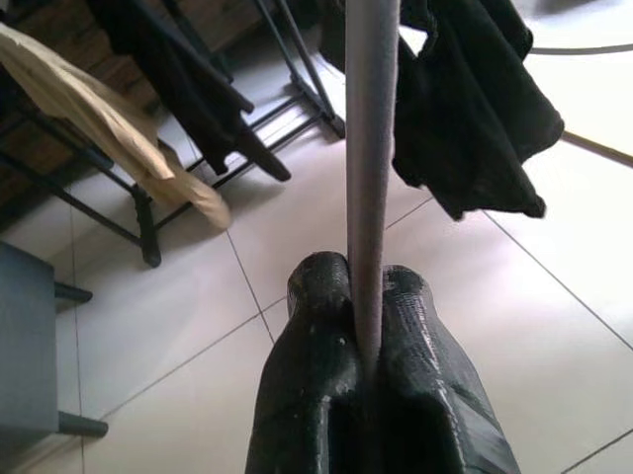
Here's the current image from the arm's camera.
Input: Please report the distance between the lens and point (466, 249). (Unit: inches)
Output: From the lens, point (466, 249) is about 33.4 inches away.
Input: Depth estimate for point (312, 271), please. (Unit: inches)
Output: Point (312, 271) has a depth from the camera of 3.2 inches.
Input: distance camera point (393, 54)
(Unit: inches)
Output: The distance between the camera and point (393, 54) comes out to 2.2 inches.
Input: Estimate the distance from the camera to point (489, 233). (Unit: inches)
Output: The depth of point (489, 233) is 33.2 inches.
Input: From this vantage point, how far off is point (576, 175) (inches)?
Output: The camera sees point (576, 175) at a depth of 32.9 inches.
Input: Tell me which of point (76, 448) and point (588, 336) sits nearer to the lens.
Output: Of point (76, 448) and point (588, 336), nearest the camera position is point (588, 336).
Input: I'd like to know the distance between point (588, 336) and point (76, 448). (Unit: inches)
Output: In the real scene, point (588, 336) and point (76, 448) are separated by 45.7 inches, point to point.
